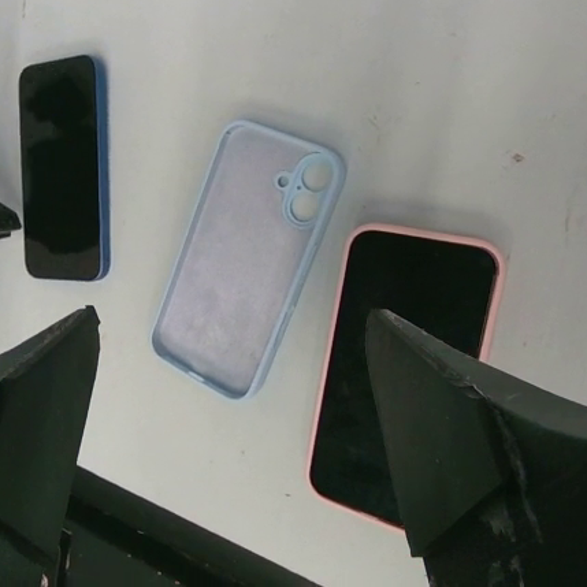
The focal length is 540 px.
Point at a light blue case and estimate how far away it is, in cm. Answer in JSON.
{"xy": [274, 184], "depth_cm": 30.2}
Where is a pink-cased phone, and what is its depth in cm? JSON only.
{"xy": [398, 230], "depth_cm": 26.3}
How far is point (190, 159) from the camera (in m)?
0.325
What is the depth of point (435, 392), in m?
0.098
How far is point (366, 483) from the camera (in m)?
0.275
